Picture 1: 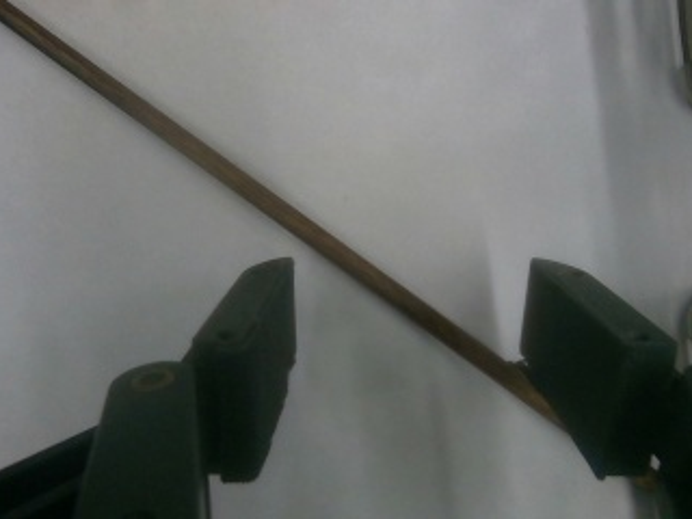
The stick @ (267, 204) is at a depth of 11.6 cm.
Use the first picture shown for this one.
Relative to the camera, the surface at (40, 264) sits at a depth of 11.5 cm.
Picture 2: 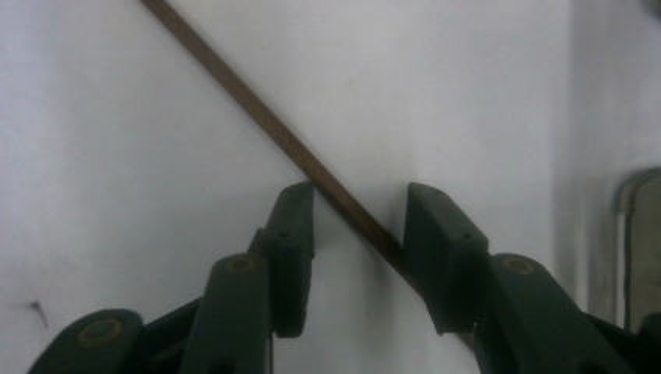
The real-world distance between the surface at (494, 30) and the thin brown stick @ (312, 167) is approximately 7.0 cm.
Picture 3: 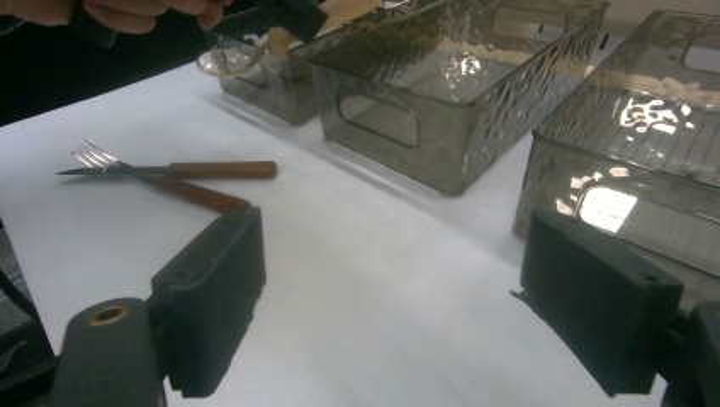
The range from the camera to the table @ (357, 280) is 22.9 cm.
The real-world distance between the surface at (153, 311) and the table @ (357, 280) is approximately 16.9 cm.
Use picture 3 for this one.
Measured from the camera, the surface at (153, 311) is 6.6 cm away.
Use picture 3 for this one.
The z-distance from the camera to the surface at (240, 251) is 8.3 cm.
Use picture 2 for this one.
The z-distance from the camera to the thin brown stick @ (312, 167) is 10.7 cm.
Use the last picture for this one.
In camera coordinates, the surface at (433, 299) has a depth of 21.4 cm.
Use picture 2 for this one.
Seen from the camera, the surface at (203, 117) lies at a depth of 10.3 cm.
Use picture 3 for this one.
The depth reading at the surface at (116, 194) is 31.7 cm.
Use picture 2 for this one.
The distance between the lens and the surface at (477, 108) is 10.7 cm.
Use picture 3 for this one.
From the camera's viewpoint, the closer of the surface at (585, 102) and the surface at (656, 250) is the surface at (656, 250).
